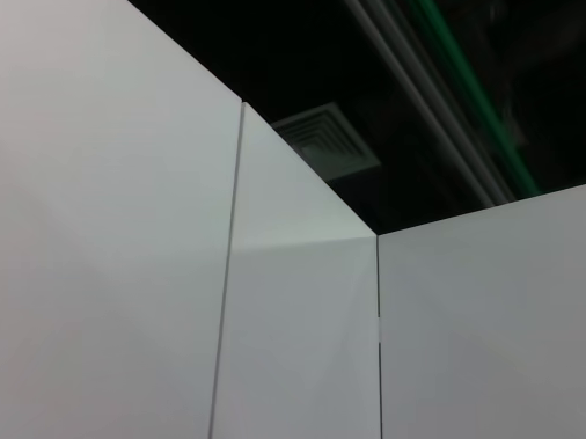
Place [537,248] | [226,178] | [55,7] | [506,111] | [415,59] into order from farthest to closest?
[506,111], [415,59], [537,248], [226,178], [55,7]

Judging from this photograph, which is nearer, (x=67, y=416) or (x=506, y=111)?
(x=67, y=416)

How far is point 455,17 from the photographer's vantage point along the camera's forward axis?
2883mm

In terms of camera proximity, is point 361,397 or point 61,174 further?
point 361,397

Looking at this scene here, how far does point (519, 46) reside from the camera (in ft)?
10.49

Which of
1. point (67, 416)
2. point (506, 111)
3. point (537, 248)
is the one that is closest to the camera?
point (67, 416)

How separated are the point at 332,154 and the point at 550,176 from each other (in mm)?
1328

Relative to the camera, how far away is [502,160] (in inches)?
134.74

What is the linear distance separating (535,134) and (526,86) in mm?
354

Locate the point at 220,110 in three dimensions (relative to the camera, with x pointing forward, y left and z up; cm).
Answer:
(89.8, 9.1, 13.8)

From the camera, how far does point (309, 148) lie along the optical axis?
3.36 meters

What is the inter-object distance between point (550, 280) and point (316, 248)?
345 mm

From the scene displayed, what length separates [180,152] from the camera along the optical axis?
800 mm

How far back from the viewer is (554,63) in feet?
10.75

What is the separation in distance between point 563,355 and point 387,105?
2273 millimetres

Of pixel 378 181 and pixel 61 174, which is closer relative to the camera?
pixel 61 174

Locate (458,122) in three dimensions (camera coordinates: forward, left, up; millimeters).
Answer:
(3052, -709, 418)

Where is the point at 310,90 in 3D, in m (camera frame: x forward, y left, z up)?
(3.063, -0.077, 0.555)

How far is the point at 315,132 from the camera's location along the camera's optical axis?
10.743ft

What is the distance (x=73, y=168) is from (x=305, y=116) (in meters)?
2.58

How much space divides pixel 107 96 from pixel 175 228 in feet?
0.50

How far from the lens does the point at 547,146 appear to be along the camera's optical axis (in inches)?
146.20

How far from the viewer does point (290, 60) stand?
291.9 cm
